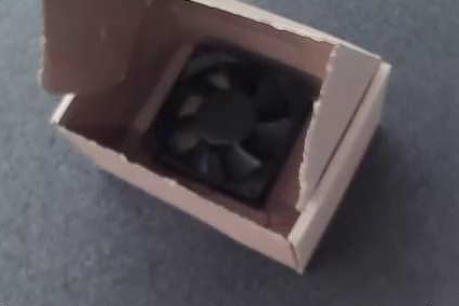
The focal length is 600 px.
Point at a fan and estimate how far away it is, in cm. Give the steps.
Pixel: (226, 126)
Opposite edges: (172, 88), (291, 148)
Apparent size = √((291 − 172)² + (148 − 88)²) = 133 px
True size ≈ 9.6 cm
Depth = focal length × true size / apparent size = 600 × 9.6 / 133 = 43.3 cm
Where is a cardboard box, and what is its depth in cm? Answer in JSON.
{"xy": [124, 29], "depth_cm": 37.3}
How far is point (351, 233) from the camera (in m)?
0.40
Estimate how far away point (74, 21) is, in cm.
31.9
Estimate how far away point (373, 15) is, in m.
0.43
